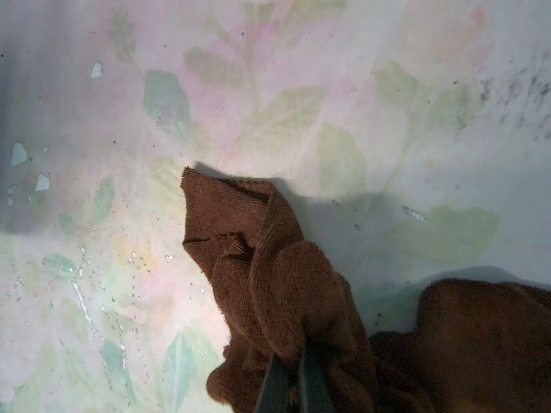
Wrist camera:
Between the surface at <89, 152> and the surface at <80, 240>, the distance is 6.3 cm.
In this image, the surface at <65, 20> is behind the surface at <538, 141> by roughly 9.2 cm.
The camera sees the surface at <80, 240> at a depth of 18.5 cm.
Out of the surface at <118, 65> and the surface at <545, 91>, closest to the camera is the surface at <545, 91>.
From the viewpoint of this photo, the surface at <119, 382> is 17.3 cm away.
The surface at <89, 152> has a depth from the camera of 18.3 cm.
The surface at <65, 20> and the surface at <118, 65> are 6.6 cm apart.
